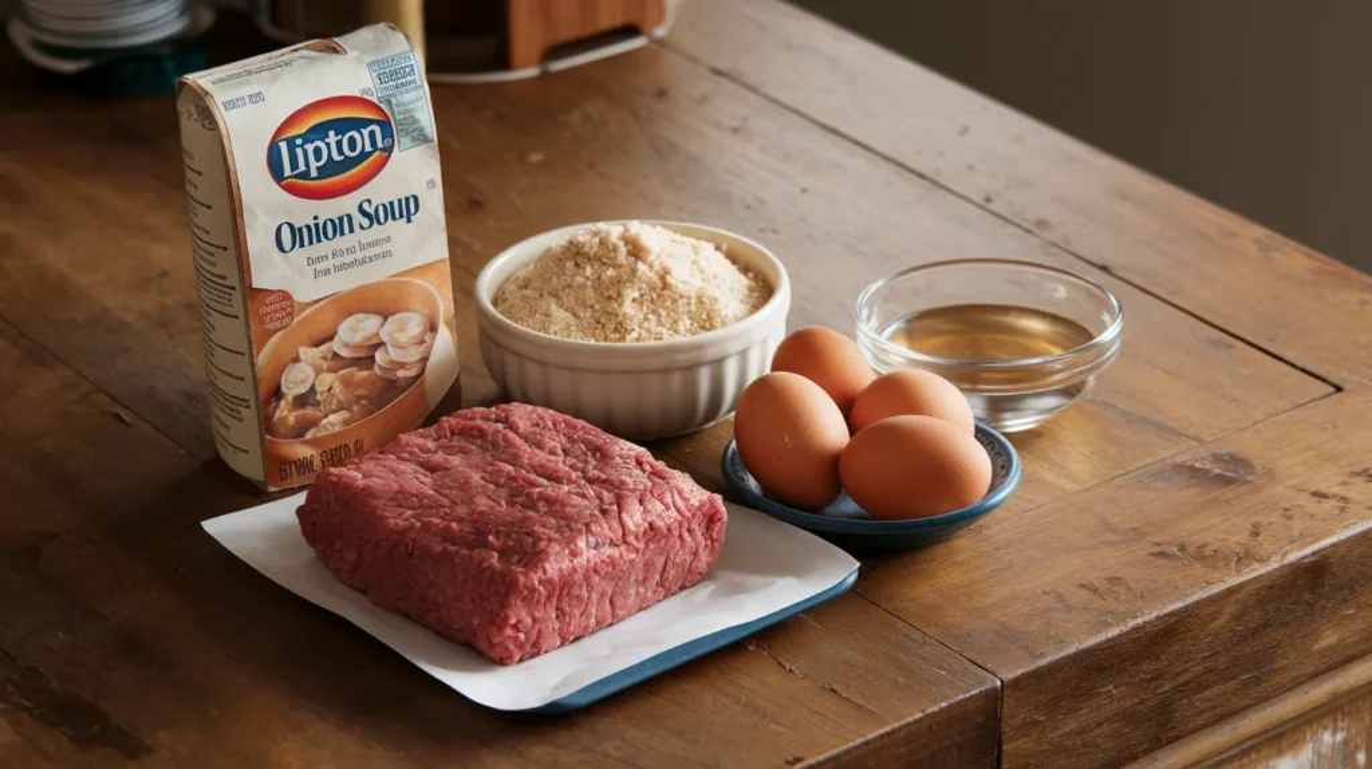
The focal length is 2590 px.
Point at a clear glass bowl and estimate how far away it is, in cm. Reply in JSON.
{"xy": [996, 377], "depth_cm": 115.3}
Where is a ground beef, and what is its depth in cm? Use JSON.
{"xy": [511, 527], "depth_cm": 99.8}
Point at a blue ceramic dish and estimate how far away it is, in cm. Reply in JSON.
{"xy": [872, 529], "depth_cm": 104.7}
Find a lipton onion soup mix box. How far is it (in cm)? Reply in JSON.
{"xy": [318, 251], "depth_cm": 108.1}
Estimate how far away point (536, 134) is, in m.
1.533
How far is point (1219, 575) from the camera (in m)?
1.058
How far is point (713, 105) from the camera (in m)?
1.574
